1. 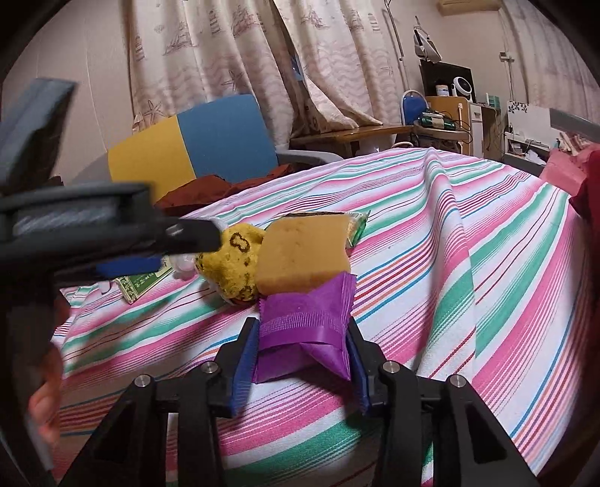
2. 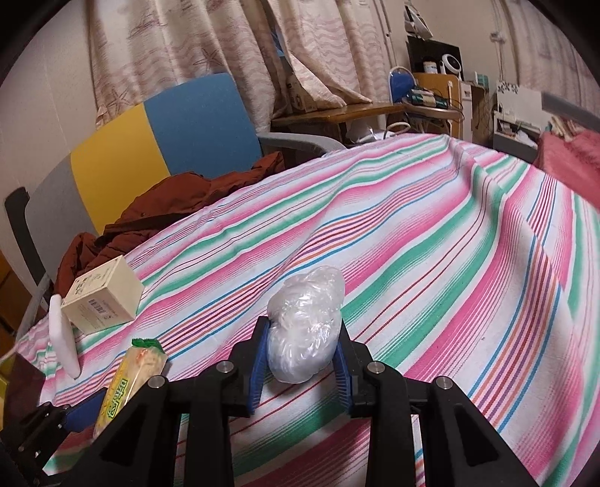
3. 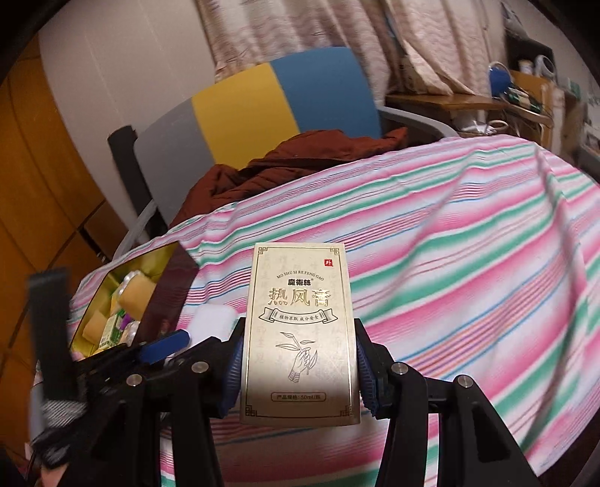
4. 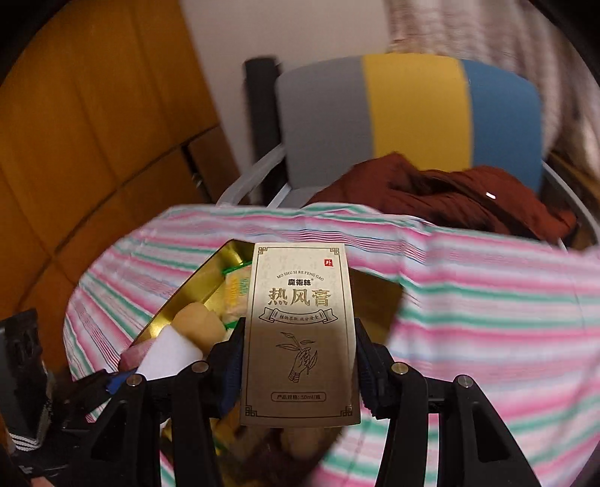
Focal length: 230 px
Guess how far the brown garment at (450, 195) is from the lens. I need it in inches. ~15.3 inches
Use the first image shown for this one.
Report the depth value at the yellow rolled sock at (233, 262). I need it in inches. ~5.8 inches
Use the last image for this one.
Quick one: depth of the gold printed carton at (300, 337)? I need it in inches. ~3.9 inches
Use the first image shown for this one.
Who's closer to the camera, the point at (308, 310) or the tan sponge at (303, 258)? the point at (308, 310)
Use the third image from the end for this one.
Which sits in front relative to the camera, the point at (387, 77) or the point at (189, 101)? the point at (189, 101)
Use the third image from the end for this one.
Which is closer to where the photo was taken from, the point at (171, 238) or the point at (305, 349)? the point at (305, 349)
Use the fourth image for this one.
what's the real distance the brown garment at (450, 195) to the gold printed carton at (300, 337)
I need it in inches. ~18.2 inches
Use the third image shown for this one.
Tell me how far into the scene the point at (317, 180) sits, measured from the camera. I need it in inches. ~16.4 inches
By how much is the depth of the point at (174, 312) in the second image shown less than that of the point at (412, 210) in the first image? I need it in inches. 2.0 inches
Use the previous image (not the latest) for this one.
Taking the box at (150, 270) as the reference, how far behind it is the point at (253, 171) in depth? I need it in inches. ~8.7 inches
